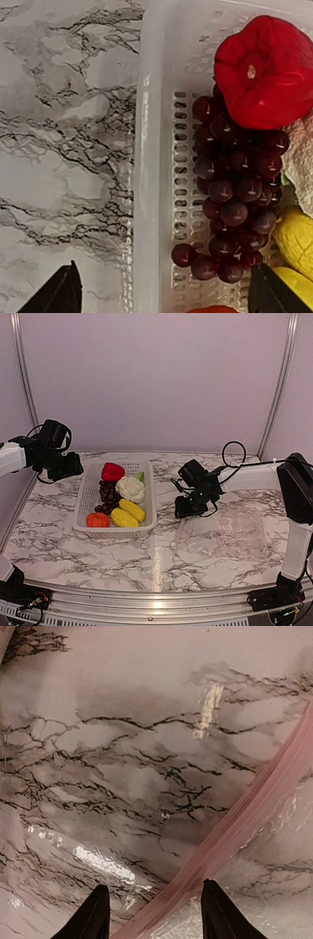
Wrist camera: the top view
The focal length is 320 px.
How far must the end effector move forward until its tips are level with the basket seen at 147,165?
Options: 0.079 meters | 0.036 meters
0.079 meters

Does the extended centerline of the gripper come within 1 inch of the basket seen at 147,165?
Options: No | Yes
Yes

